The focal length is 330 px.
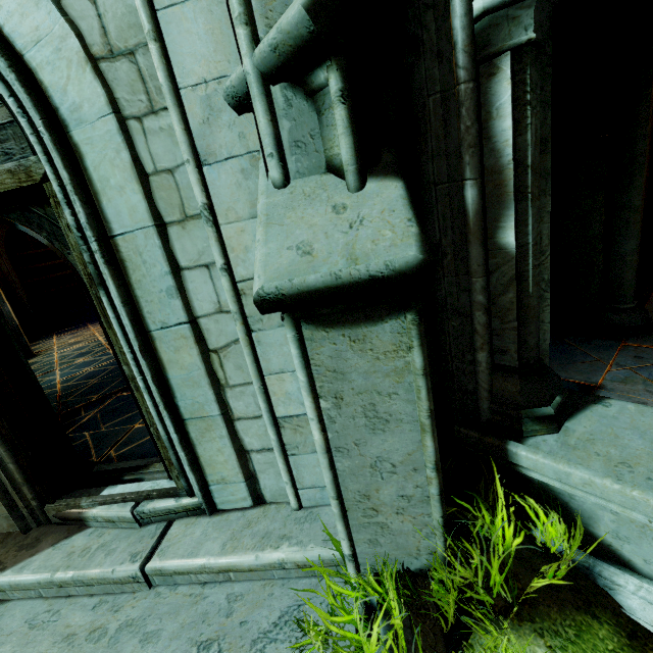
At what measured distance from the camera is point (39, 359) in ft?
28.9

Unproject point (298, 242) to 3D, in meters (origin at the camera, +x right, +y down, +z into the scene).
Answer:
(-0.11, -0.33, 1.30)

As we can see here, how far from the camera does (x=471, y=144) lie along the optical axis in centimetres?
157

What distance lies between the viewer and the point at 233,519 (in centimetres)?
268

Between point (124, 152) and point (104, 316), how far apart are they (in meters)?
1.11

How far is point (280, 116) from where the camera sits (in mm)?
1431

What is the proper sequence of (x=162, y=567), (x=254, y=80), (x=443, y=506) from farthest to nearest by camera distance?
(x=162, y=567)
(x=443, y=506)
(x=254, y=80)

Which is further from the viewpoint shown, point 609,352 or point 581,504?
point 609,352

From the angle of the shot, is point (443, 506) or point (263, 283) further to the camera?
point (443, 506)

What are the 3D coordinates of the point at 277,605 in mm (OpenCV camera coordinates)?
(-326, 1840, 2152)

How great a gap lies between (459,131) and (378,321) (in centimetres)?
104

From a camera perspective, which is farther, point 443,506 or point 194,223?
point 194,223

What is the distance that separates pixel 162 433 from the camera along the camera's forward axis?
256 cm

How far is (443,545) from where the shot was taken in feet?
5.74

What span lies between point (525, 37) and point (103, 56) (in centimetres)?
212

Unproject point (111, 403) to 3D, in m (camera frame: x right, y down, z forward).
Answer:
(-3.39, 1.21, 5.15)

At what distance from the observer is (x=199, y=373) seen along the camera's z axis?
2340 millimetres

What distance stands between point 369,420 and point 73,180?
2.16 metres

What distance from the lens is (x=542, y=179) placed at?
6.56ft

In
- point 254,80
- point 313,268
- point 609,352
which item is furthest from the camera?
point 609,352

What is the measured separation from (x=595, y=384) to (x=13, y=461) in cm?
526

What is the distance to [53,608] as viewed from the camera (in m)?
2.48

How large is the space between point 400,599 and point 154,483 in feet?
7.37
